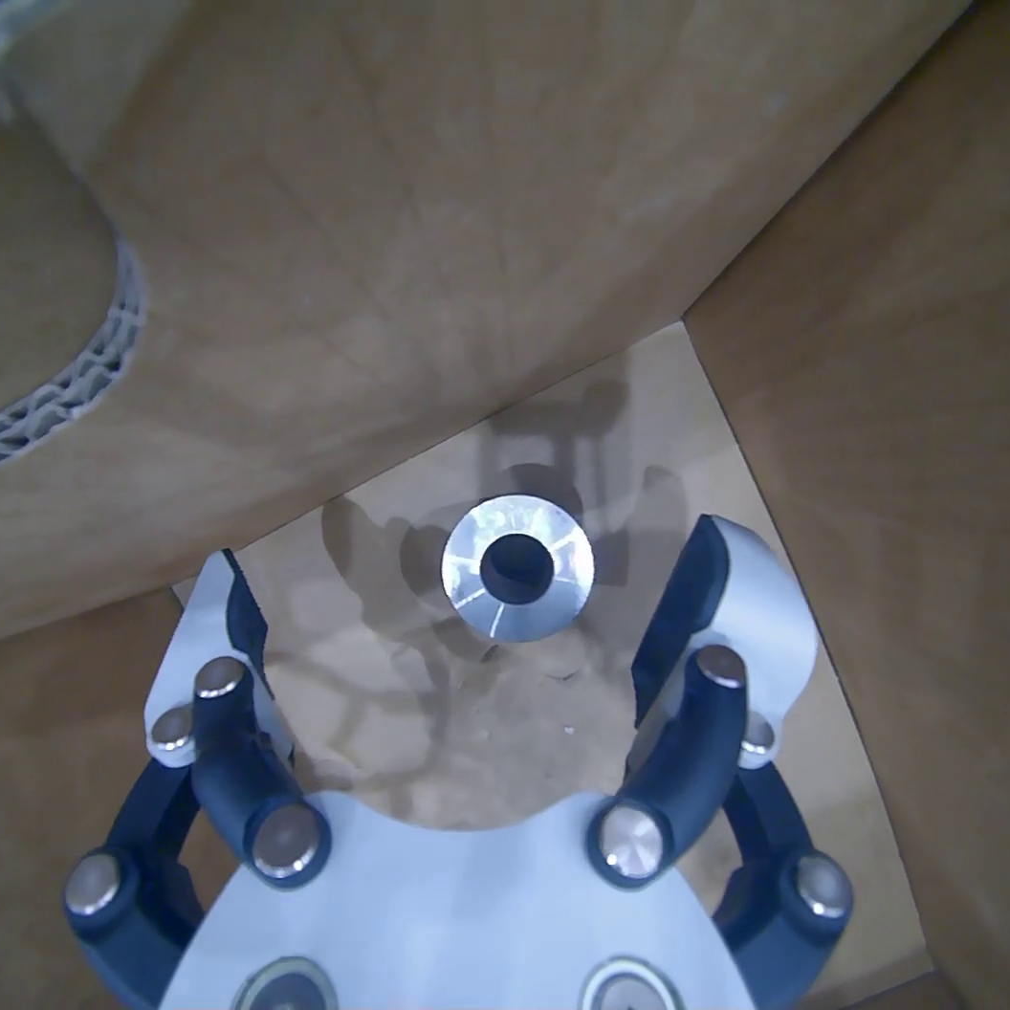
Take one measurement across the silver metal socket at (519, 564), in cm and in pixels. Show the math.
Actual size ≈ 4.0 cm
Edges: (481, 634), (553, 504)
Size in the image = √((553 - 481)² + (634 - 504)²) = 149 px
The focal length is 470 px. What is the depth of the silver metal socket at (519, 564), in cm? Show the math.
Depth = focal length × actual size / size in the image = 470 × 4.0 / 149 = 12.6 cm
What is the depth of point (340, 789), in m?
0.193
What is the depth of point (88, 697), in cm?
15.7
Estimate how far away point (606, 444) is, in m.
0.170
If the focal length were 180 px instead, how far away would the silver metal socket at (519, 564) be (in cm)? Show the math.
Depth = focal length × actual size / size in the image = 180 × 4.0 / 149 = 4.8 cm
